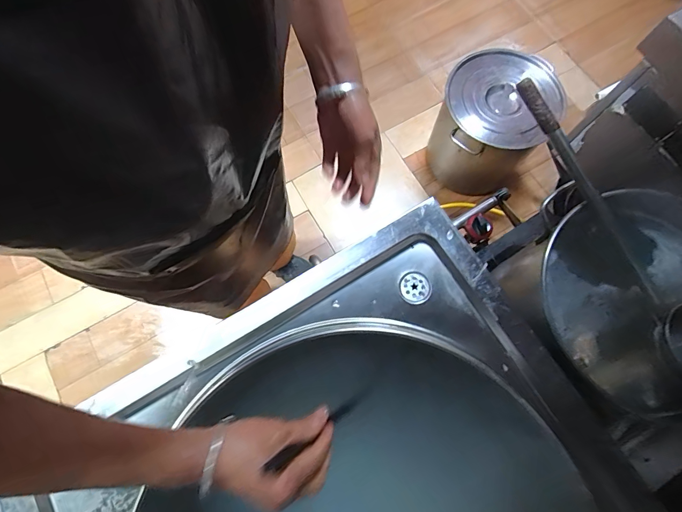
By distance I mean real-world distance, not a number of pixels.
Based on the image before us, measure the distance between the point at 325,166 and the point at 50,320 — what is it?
4.498 feet

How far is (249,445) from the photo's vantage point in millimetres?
331

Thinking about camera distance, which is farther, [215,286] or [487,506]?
[215,286]

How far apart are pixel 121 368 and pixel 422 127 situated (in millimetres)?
1512

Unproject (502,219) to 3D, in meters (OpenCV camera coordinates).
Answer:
(0.580, -0.132, 1.313)

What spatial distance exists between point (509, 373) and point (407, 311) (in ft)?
0.493

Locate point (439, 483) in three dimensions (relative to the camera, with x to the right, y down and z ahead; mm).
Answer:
(134, 310, 497)

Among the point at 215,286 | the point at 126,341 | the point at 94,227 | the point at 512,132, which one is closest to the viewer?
the point at 94,227

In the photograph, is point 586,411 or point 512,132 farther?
point 512,132

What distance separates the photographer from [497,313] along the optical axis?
19.32 inches

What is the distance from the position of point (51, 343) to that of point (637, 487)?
5.340ft

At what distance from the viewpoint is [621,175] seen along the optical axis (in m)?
0.812

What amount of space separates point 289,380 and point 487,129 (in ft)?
3.526

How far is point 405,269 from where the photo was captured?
51.9cm

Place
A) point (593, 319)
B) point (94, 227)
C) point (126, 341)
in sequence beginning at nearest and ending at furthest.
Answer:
point (94, 227), point (593, 319), point (126, 341)

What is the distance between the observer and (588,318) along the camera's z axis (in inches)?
24.91

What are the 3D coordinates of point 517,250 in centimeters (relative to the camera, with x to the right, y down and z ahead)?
(50.1, -1.6, 103.6)

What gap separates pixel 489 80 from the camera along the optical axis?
4.169ft

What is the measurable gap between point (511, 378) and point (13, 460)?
499mm

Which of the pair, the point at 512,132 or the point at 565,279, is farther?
the point at 512,132

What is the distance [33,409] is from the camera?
28.4 centimetres

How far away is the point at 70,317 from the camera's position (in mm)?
1352

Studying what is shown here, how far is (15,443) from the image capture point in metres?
0.264
